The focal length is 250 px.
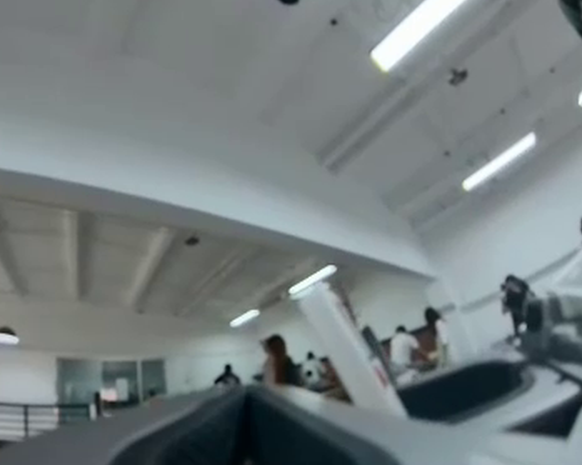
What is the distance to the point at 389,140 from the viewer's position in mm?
3383

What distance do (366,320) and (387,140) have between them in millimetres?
3744

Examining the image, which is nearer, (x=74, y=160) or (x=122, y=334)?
(x=74, y=160)

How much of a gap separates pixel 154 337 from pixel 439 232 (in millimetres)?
6975

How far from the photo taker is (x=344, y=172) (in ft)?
11.99

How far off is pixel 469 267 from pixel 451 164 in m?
1.92

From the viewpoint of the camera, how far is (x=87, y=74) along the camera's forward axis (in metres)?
1.39

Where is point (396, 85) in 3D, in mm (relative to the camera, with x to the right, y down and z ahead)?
(1236, -1682, 2702)

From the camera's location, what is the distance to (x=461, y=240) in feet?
14.80

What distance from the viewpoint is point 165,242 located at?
3.63 metres

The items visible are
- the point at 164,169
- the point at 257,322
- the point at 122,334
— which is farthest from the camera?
the point at 257,322

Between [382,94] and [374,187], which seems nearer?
[382,94]

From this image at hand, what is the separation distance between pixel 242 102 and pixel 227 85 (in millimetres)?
245

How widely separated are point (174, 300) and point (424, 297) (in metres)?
5.64

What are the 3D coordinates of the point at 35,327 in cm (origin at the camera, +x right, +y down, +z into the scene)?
(-558.4, 200.5, 356.5)

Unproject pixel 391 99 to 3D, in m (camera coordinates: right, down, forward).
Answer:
(1.163, -1.517, 2.724)

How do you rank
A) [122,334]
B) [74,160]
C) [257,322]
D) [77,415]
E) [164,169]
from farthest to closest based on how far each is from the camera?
[257,322], [122,334], [77,415], [164,169], [74,160]

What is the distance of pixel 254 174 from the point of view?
6.791ft

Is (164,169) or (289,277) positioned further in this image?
(289,277)

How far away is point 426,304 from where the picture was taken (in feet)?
15.41

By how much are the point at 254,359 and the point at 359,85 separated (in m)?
6.68

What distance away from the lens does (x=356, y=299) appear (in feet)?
18.50

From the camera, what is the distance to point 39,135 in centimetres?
92.6
